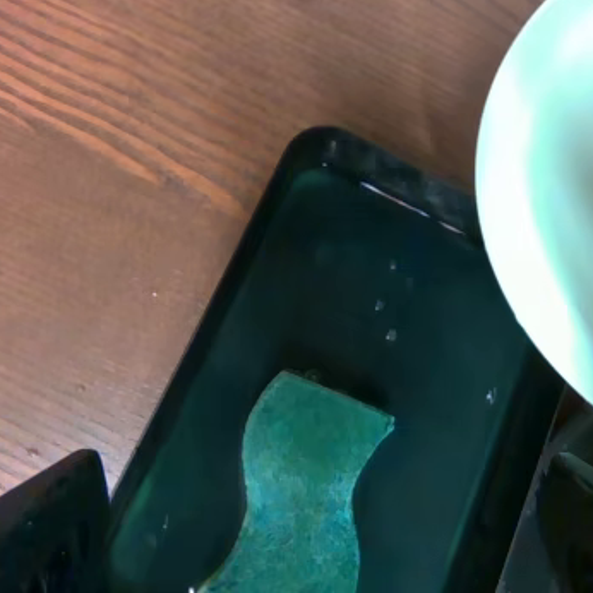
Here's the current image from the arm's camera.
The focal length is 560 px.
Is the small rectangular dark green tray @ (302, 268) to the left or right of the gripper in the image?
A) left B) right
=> A
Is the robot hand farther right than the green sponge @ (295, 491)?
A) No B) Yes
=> B
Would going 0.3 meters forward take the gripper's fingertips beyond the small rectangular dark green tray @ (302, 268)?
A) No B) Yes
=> B
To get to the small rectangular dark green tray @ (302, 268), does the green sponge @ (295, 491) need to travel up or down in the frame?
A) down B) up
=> B
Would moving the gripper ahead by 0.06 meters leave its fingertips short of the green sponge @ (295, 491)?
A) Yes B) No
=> A
